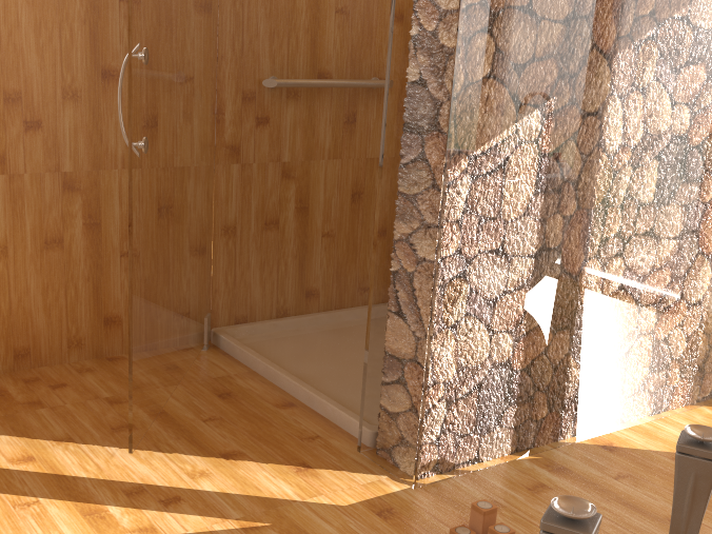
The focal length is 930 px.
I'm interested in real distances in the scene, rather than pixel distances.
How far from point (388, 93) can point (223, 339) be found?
131cm

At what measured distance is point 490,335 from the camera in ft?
8.11

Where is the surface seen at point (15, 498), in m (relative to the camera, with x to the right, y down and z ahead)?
(-0.84, 0.57, 2.23)

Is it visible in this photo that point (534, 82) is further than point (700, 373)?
No

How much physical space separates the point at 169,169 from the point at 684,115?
4.79ft

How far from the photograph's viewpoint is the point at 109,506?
2.23 meters

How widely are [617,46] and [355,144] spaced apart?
4.34 feet

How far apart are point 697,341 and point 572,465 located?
2.28 feet

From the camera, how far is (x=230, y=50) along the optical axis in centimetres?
321

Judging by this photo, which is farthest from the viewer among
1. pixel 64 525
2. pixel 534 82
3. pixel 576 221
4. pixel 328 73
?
pixel 328 73

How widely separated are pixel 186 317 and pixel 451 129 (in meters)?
1.20

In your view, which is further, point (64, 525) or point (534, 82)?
point (534, 82)

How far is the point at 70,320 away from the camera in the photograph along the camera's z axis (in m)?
3.09

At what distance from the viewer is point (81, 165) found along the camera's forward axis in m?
2.99

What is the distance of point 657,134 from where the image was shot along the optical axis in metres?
2.67

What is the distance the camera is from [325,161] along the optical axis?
3558mm

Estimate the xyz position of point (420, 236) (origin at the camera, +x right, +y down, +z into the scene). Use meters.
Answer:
(0.16, -0.07, 2.33)

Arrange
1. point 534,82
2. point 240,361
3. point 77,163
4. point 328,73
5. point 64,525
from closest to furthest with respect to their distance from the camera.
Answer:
point 64,525 < point 534,82 < point 77,163 < point 240,361 < point 328,73

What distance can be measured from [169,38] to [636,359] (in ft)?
5.46

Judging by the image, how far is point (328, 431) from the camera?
2751 mm

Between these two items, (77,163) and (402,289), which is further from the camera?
(77,163)

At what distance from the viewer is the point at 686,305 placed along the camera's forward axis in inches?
117

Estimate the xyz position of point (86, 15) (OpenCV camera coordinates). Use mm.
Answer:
(-838, -784, 2884)
